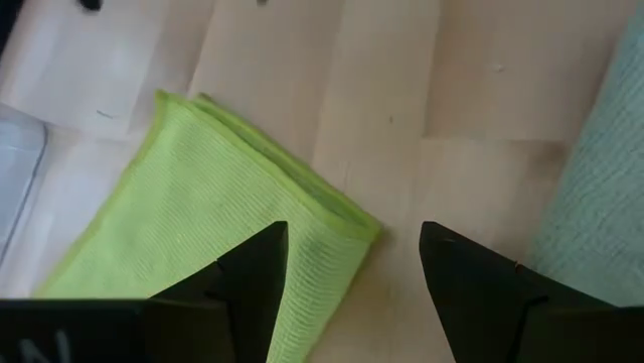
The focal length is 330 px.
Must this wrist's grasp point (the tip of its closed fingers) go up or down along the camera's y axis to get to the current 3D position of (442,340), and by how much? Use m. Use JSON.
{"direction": "down", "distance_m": 0.033}

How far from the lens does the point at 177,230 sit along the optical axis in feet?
0.549

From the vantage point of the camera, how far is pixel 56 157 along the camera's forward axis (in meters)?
0.241

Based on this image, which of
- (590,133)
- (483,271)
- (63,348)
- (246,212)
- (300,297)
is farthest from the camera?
(246,212)

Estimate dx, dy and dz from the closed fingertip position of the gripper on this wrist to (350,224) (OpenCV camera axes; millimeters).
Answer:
(0, -4, 16)

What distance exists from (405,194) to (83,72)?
0.913 ft

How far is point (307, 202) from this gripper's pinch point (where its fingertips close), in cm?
3.3

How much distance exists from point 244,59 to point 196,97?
36 millimetres

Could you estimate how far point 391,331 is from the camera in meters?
0.116

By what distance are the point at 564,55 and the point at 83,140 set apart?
0.286 m

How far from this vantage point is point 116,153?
0.212m

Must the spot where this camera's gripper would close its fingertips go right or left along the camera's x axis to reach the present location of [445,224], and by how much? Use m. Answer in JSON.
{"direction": "right", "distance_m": 0.033}

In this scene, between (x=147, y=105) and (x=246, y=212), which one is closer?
(x=246, y=212)

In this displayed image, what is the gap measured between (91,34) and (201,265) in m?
0.245

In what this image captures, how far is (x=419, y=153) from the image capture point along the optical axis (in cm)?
12.8

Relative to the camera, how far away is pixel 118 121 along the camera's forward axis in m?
0.220

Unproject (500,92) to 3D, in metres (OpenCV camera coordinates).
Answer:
(0.066, -0.035, 0.122)

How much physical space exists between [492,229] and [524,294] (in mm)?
54

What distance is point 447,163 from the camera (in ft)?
0.404

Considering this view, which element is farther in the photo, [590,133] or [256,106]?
[256,106]

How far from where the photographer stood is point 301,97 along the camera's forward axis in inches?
6.30

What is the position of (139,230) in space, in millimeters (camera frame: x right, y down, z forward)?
(-104, 25, 181)

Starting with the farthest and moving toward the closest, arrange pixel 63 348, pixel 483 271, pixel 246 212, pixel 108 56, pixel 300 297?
pixel 108 56 → pixel 246 212 → pixel 300 297 → pixel 483 271 → pixel 63 348

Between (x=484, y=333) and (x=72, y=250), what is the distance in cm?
23.6

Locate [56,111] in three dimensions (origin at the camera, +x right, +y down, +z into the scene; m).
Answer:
(-0.216, -0.059, 0.259)

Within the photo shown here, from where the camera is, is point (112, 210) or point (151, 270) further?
point (112, 210)

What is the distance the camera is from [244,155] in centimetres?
16.3
